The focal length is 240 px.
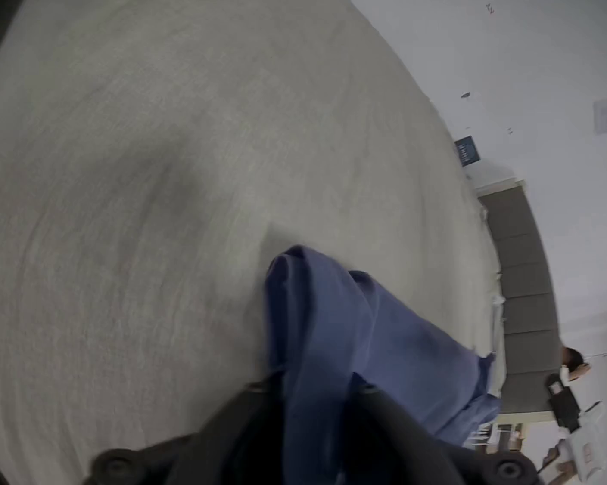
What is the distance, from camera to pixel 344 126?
16.0 cm

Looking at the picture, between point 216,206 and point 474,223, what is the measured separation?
862mm

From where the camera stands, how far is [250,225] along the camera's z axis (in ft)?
0.29

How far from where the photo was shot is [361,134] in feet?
0.58

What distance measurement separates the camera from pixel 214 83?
89mm

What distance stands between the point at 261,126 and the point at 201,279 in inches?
2.87

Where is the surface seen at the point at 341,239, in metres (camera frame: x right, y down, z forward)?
(0.020, -0.002, 0.128)

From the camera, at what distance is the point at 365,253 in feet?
0.47

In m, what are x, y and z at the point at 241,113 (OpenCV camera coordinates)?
(-0.028, -0.057, 0.097)

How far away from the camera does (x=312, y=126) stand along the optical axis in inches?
5.20

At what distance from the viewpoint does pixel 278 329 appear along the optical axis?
0.298 feet

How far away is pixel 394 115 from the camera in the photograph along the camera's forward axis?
0.27 m

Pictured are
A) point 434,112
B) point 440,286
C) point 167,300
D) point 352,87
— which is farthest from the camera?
point 434,112

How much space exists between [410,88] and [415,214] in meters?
0.46

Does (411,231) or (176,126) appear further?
(411,231)

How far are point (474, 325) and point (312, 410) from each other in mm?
498

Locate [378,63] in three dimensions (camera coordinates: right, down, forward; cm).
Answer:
(10.9, -28.3, 30.6)

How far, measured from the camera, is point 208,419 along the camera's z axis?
60 mm

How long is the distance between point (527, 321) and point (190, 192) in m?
1.16

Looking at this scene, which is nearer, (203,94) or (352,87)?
(203,94)

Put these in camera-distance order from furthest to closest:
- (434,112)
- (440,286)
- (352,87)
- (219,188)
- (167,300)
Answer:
(434,112) > (440,286) > (352,87) > (219,188) > (167,300)

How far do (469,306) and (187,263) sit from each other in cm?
48.5

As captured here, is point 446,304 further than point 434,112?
No
